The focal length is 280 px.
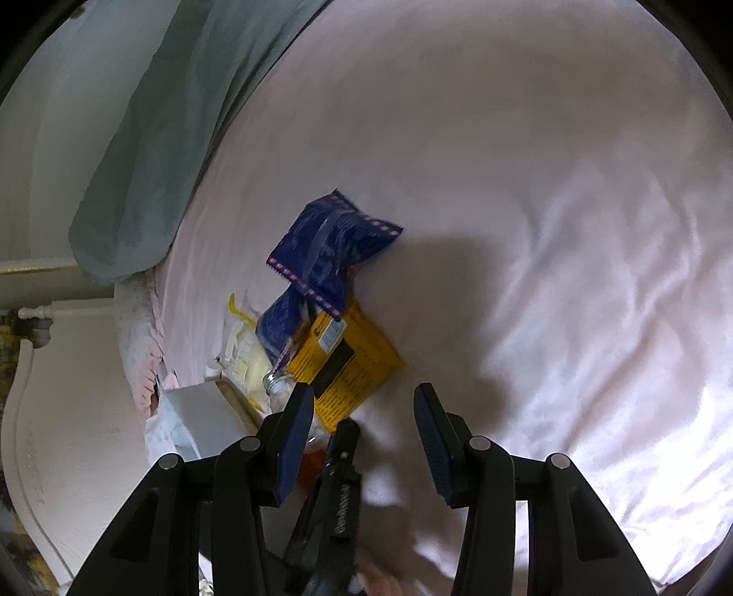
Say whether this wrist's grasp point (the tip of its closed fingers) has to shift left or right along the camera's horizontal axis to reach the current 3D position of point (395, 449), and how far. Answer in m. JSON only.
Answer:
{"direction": "right", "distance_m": 0.026}

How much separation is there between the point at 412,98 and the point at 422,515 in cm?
31.6

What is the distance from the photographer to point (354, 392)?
19.2 cm

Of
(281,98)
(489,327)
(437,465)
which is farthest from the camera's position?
(281,98)

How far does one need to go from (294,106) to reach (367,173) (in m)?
0.16

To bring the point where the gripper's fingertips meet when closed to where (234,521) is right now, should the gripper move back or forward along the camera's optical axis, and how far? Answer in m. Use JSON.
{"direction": "back", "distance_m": 0.083}

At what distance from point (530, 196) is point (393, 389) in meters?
0.15

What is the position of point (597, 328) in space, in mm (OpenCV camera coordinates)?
(121, 6, 104)

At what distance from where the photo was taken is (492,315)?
0.14 m

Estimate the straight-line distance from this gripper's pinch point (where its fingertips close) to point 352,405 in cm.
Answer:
7.2

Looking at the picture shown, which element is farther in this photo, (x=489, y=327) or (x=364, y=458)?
(x=364, y=458)

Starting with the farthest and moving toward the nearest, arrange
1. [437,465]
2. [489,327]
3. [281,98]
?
[281,98]
[489,327]
[437,465]

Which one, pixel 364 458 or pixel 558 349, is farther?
pixel 364 458

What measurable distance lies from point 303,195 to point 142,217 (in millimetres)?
488

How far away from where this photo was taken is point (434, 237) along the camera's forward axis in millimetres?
163

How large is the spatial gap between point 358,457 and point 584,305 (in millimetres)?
198

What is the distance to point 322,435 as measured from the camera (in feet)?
0.76

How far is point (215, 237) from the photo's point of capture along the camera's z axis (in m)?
0.37

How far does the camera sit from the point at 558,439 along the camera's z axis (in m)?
0.12

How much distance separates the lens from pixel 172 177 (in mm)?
412

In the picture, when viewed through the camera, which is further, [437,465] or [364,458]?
[364,458]

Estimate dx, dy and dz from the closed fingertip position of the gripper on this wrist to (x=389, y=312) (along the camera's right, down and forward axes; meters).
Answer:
(0.020, -0.040, 0.059)

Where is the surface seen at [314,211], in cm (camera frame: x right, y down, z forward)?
(-3.2, -7.7, 19.3)

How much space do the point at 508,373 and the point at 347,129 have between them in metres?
0.22

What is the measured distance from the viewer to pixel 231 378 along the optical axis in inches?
11.52

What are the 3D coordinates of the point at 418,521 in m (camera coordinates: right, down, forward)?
(0.048, 0.162, 0.178)

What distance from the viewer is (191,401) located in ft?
0.84
